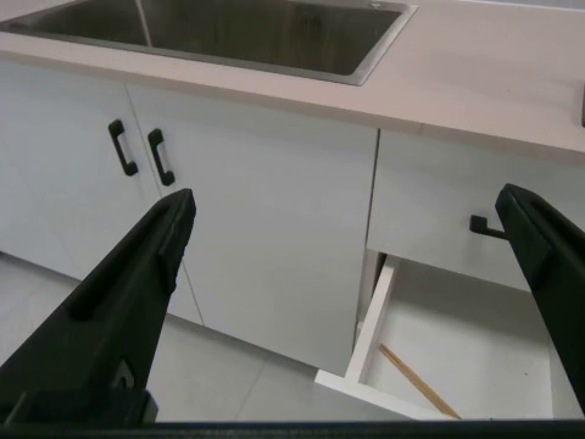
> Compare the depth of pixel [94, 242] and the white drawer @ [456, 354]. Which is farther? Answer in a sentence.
Ranking pixel [94, 242] and the white drawer @ [456, 354] by depth, the farther comes out as pixel [94, 242].
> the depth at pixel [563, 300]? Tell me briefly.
The photo places pixel [563, 300] at a depth of 9 cm.
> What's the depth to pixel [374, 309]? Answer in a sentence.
The estimated depth of pixel [374, 309] from the camera is 58 cm.
